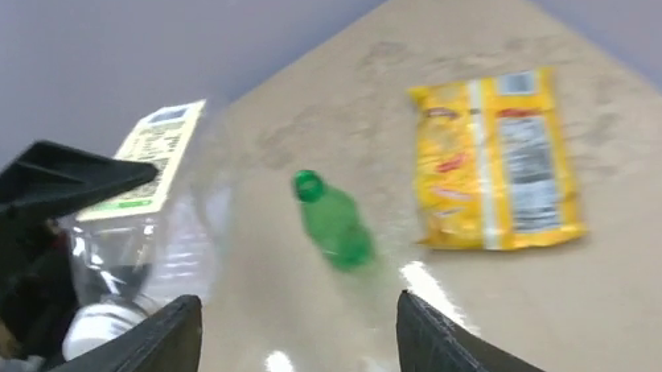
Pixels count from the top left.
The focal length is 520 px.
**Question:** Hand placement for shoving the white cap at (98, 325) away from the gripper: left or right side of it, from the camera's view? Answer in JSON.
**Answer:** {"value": "right"}

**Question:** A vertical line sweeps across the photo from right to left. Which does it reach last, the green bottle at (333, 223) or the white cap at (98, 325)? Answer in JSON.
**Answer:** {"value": "the white cap"}

